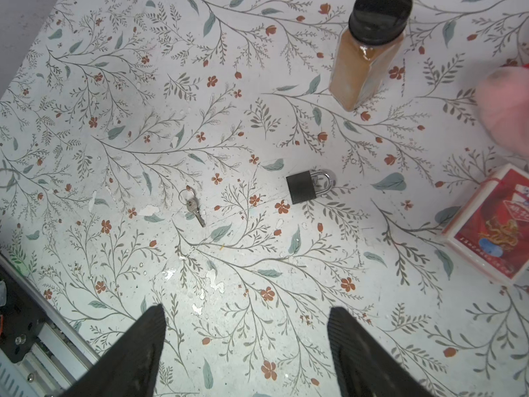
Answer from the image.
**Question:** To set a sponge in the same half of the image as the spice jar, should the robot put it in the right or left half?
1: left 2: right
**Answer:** 2

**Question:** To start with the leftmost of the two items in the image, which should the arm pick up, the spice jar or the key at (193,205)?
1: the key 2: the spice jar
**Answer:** 1

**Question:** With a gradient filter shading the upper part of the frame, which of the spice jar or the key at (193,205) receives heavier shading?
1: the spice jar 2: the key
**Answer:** 1

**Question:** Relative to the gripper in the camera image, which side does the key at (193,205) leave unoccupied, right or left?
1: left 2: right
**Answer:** 2

